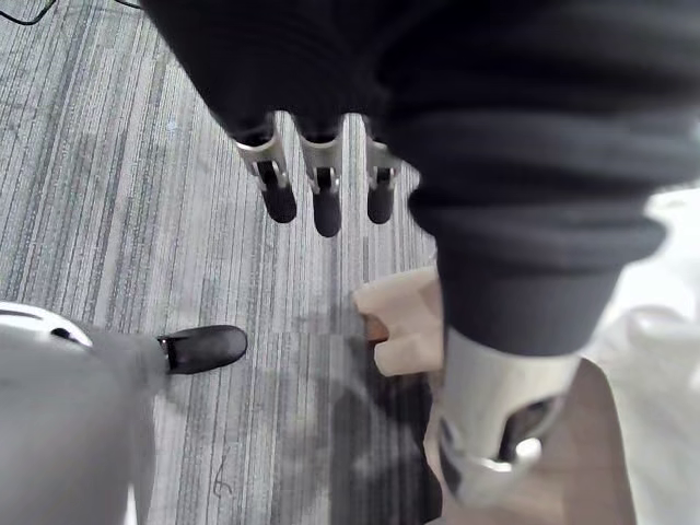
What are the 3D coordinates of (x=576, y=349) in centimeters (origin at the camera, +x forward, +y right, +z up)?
(7.1, 4.6, -1.6)

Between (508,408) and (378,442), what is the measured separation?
2.012 feet

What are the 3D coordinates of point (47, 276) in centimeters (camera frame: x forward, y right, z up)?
(51.1, -48.2, -0.6)

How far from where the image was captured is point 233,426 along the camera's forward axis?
0.545m

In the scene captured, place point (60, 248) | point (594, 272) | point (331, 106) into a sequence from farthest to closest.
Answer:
point (60, 248) → point (331, 106) → point (594, 272)

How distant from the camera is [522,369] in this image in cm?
7.4

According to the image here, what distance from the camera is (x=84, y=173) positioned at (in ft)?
1.867

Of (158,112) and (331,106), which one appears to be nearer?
(331,106)

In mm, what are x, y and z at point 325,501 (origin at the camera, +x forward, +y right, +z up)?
(565, -59, -390)

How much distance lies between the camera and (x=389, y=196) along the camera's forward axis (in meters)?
0.167

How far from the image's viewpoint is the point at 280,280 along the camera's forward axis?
63.3cm

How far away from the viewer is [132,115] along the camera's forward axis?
2.039 ft

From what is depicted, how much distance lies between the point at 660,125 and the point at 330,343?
24.18 inches

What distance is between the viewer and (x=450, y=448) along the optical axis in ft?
0.307

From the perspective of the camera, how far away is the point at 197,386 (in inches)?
21.23

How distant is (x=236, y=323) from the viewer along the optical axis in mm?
585

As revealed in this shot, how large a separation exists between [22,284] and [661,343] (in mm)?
751

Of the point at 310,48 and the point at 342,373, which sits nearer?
the point at 310,48

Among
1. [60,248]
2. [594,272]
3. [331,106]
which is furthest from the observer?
[60,248]

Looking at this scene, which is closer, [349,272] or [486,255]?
[486,255]

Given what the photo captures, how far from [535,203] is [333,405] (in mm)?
612

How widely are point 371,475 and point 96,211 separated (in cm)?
66.2

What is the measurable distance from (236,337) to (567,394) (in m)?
0.488
